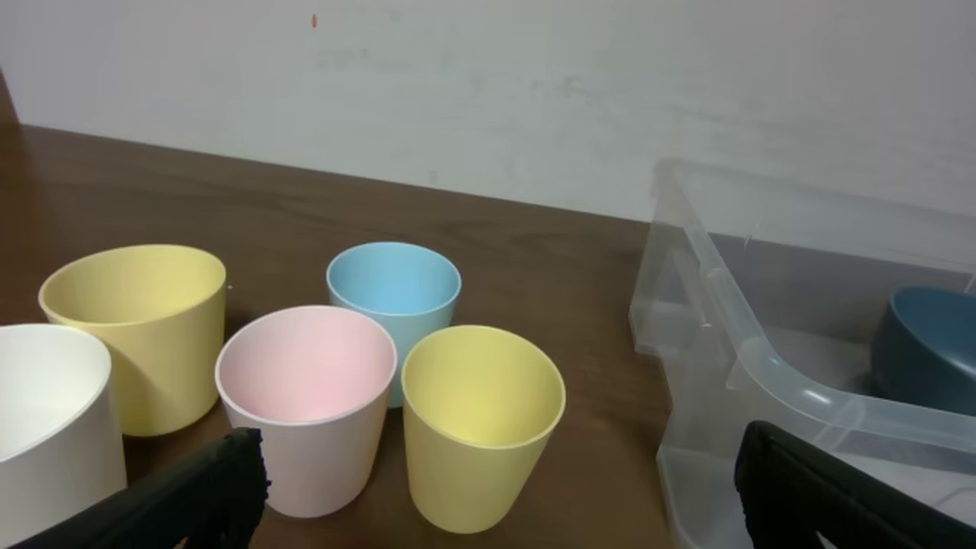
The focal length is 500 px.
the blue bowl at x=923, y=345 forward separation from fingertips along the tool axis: 0.21 m
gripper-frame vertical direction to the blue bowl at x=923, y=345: Down
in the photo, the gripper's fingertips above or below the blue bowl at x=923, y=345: Below
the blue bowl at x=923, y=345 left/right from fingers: Right 0.29 m
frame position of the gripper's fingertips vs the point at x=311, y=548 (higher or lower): Higher
